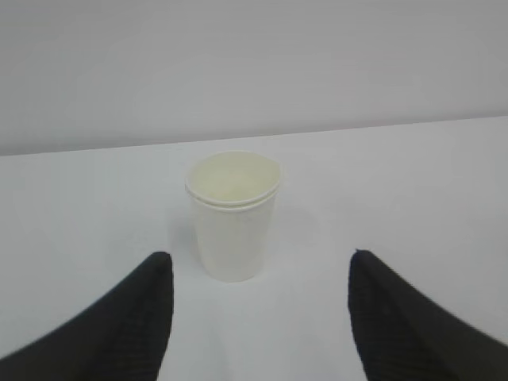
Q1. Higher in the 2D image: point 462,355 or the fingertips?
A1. The fingertips

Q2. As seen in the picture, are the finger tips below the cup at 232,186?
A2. Yep

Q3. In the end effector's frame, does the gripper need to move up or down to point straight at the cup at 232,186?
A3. Down

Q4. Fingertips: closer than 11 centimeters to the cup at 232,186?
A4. Nope

